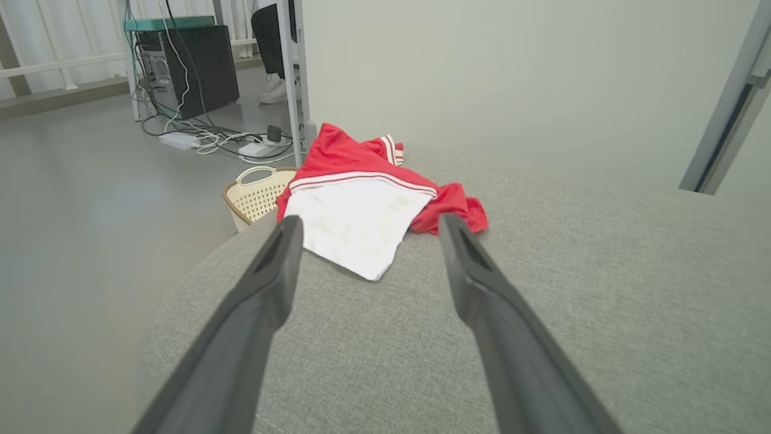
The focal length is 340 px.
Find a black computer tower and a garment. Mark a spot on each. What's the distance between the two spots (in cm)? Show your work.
Black computer tower: at (205, 40), depth ≈ 172.1 cm
Garment: at (359, 197), depth ≈ 33.2 cm
Difference in the image plane ≈ 119.8 cm
Depth difference = 172.1 − 33.2 = 138.9 cm
Distance = √(difference in the image plane² + depth difference²) = √(119.8² + 138.9²) = 183.4 cm
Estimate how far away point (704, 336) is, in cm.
22.6
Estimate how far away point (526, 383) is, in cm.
5.8
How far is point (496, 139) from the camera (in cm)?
84.3
